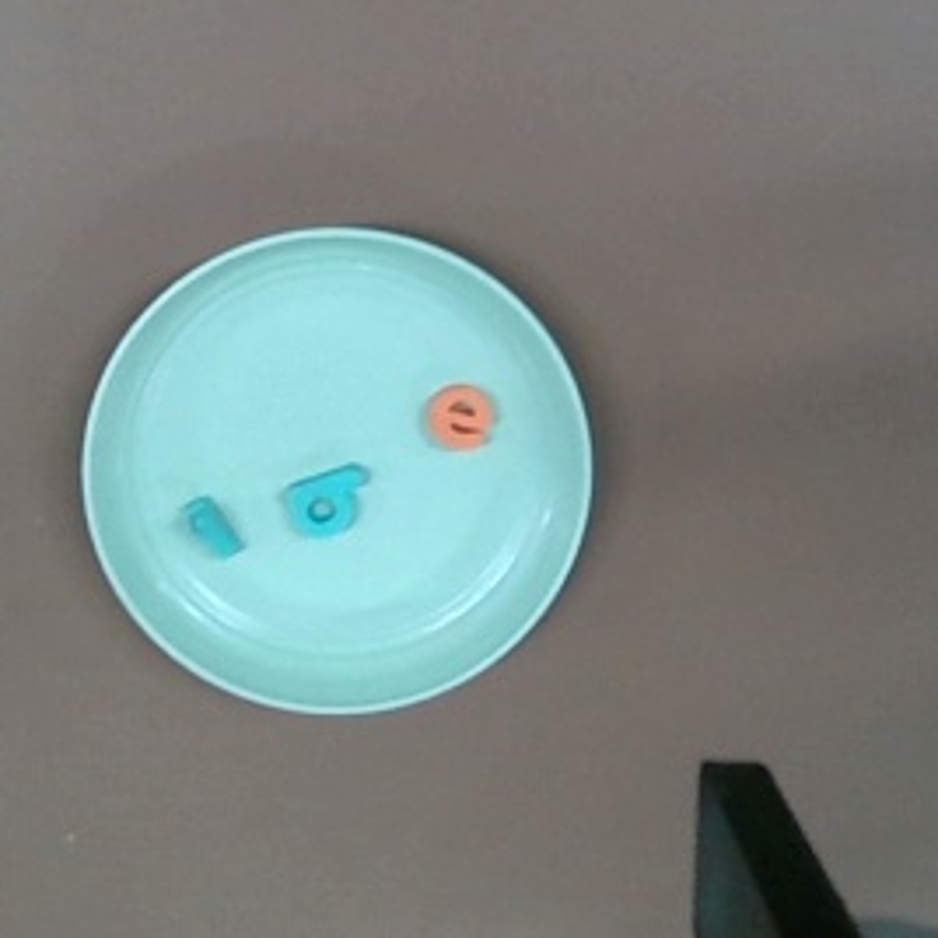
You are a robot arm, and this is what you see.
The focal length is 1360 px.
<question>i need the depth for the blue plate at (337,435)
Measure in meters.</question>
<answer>Around 0.546 meters</answer>
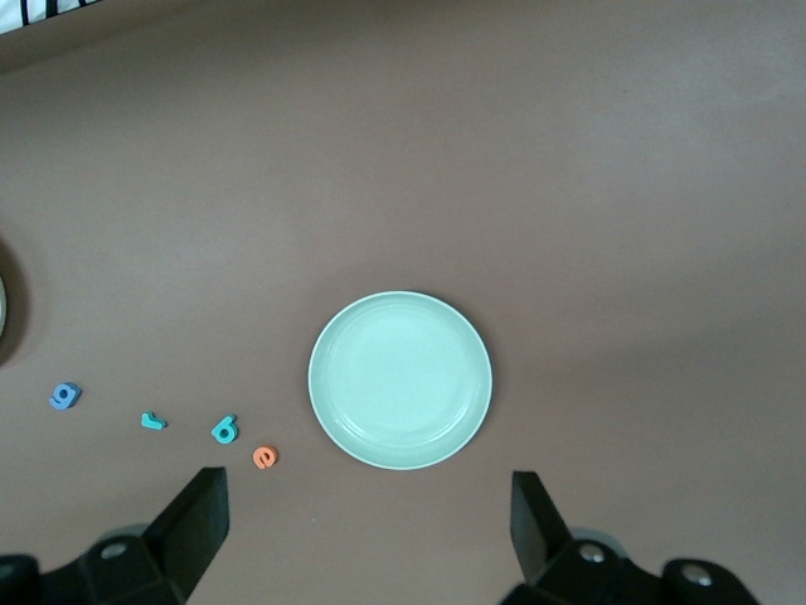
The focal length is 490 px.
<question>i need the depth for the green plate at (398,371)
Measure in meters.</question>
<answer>Around 0.545 meters</answer>
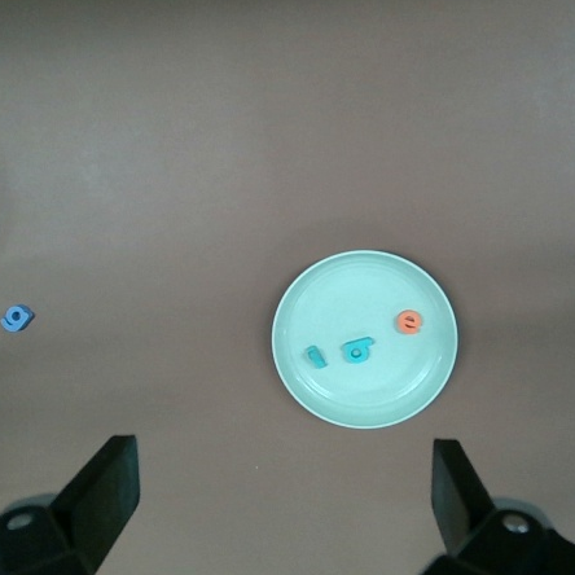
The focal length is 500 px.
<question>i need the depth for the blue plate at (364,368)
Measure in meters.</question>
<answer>Around 0.561 meters</answer>
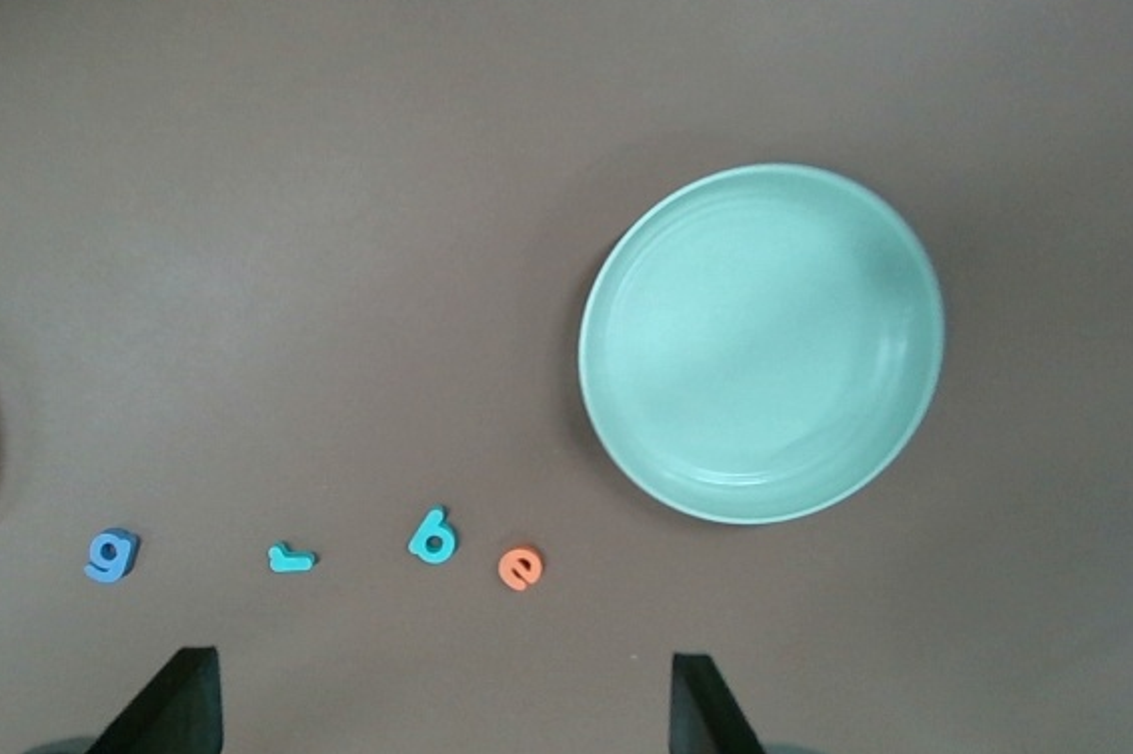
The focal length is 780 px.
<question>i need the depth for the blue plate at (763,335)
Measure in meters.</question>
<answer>Around 0.440 meters</answer>
